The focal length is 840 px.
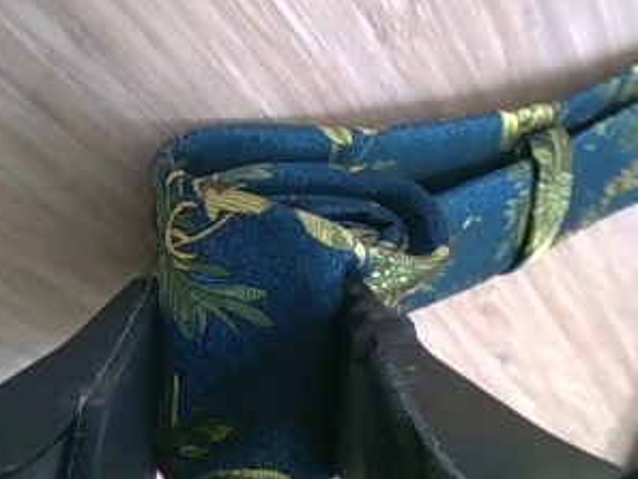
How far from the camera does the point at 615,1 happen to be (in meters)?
0.28

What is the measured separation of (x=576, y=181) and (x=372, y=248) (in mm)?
131

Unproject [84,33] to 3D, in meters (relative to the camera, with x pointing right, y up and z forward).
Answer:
(-0.038, 0.034, 0.133)

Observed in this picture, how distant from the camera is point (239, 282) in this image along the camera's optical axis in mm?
124

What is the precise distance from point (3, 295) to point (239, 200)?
0.04 metres

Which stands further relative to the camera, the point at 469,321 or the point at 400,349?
the point at 469,321

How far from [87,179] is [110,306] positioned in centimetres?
2.6

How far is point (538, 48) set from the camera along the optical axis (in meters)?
0.25

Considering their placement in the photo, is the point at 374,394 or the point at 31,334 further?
the point at 31,334

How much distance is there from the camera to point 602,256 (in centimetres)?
33.1

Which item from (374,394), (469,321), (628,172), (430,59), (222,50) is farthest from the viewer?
(628,172)

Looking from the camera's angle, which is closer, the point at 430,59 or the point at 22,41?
the point at 22,41

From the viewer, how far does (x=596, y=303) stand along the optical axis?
342 millimetres

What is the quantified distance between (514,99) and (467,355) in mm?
81

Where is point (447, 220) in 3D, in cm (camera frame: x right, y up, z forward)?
(3.1, 0.5, 20.5)

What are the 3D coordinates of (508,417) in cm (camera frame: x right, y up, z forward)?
(2.0, -1.9, 9.3)

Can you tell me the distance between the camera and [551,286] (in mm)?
303

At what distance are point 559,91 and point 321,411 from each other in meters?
0.17

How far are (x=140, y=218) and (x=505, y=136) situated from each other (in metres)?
0.11

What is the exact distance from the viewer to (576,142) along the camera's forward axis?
256mm

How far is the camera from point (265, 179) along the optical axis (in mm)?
158

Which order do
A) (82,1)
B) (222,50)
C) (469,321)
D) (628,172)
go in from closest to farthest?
(82,1) < (222,50) < (469,321) < (628,172)

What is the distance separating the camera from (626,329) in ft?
1.24
